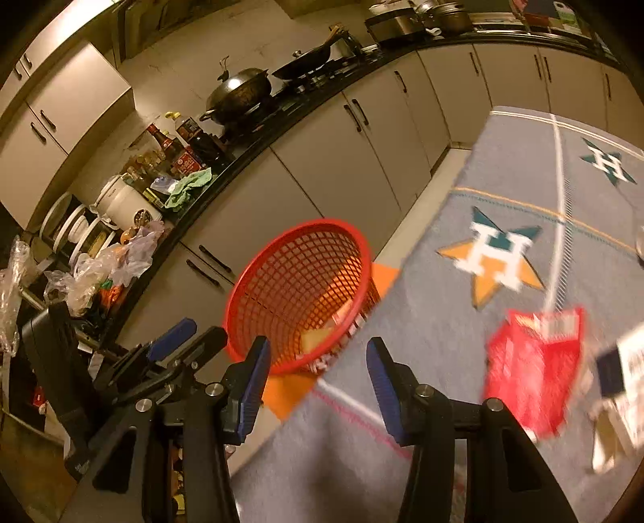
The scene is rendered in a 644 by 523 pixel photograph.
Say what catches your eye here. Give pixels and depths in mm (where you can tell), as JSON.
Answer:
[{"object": "grey star-patterned cloth", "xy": [462, 322], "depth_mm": 160}, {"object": "red mesh basket", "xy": [257, 290]}, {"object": "red packet", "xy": [531, 361]}]

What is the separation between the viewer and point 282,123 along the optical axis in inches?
26.04

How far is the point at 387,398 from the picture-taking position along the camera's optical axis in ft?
0.25

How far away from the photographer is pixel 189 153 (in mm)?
685

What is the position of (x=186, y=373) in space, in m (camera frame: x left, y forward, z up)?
(0.087, 0.138, -0.063)

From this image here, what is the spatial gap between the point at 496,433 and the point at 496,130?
0.40 m

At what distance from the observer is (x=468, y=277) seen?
17.5 centimetres

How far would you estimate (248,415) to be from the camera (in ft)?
0.23

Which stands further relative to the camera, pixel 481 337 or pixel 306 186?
pixel 306 186

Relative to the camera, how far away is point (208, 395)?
0.07 m

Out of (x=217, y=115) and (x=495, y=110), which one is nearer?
(x=495, y=110)

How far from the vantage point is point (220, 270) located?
2.352 ft

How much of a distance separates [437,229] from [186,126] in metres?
0.86

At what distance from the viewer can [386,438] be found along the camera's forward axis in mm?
141

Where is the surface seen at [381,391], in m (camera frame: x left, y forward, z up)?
(-0.024, 0.084, -0.043)

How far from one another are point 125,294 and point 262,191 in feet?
1.71

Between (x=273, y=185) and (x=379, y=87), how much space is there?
2.258ft

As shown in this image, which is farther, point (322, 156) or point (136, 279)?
point (322, 156)
